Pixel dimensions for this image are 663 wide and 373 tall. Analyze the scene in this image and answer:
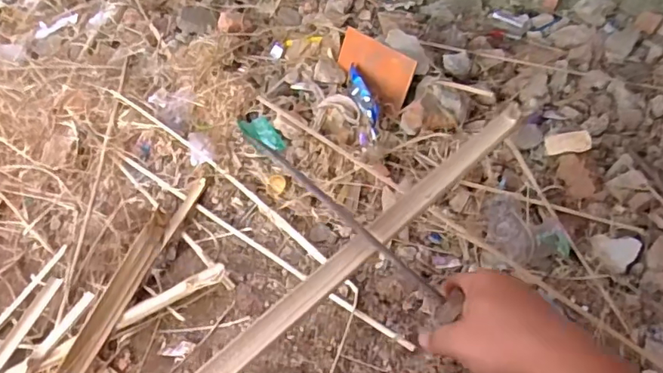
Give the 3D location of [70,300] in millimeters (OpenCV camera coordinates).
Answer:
(-457, 199, 919)

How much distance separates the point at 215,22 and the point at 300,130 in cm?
45.5

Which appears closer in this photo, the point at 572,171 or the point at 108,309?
the point at 108,309

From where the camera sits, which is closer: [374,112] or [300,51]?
[374,112]

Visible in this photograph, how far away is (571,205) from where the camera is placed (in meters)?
0.962

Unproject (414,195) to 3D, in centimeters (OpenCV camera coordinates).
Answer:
(7.7, 0.8, 48.9)

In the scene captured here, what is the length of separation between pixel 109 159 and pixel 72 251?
0.215 m

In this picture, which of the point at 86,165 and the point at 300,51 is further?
the point at 300,51

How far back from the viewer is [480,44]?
1238 mm

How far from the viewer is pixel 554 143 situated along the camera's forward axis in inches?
38.37

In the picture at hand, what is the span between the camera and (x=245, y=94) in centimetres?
112.4

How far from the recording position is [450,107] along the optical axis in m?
1.045

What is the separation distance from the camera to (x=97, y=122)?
1.139 meters

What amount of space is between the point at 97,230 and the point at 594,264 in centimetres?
90.8

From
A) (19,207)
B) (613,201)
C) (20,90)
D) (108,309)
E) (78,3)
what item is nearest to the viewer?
(108,309)

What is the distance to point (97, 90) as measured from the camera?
119.7 centimetres

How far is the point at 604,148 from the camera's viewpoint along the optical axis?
1.003 metres

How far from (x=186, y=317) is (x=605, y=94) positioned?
37.66 inches

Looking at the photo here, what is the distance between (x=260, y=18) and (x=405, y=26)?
37.7cm

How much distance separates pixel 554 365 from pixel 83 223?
3.021 ft

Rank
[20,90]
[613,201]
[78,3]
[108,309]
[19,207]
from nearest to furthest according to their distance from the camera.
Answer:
[108,309] → [613,201] → [19,207] → [20,90] → [78,3]

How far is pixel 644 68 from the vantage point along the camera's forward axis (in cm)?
117.1

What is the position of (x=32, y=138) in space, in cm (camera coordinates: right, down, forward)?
(-63.6, -10.2, 111.7)
